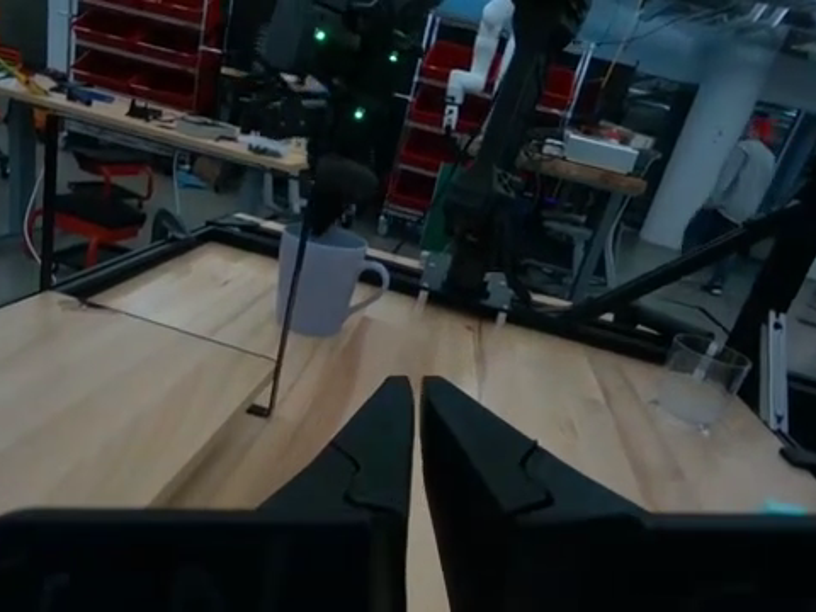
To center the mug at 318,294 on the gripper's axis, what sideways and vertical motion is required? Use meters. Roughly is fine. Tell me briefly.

You'd move 0.07 meters to the left and 0.12 meters down.

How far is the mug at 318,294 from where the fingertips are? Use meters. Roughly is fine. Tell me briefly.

That's about 0.44 meters.

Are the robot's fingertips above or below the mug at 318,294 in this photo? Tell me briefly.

The robot's fingertips appear below the mug at 318,294 in the photo.

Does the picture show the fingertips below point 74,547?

No.

